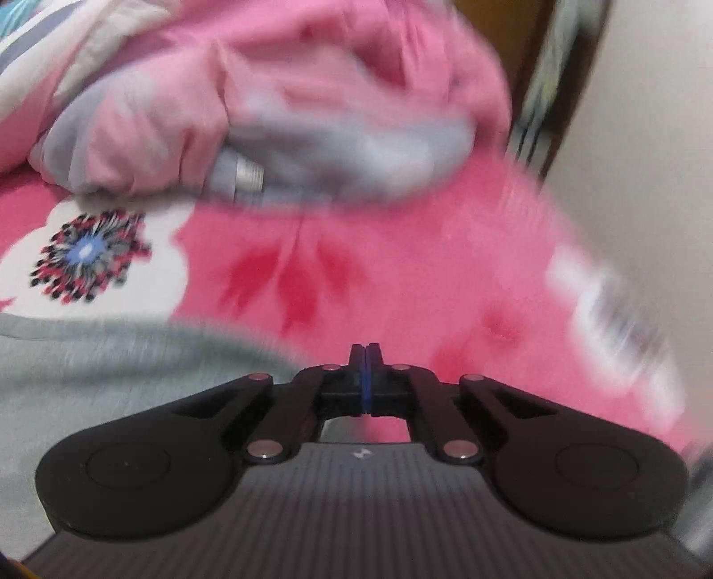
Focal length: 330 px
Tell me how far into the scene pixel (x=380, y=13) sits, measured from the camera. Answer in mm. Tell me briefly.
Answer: About 406 millimeters.
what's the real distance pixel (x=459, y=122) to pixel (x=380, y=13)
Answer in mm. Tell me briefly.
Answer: Best guess: 228 millimeters.
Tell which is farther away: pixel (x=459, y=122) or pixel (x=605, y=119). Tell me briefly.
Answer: I think pixel (x=605, y=119).
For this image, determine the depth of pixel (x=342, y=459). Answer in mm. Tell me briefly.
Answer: Looks like 58 millimeters.
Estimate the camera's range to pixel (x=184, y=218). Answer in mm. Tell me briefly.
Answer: Its depth is about 284 millimeters.
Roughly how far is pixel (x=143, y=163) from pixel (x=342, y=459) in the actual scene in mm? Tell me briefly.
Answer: Roughly 281 millimeters.
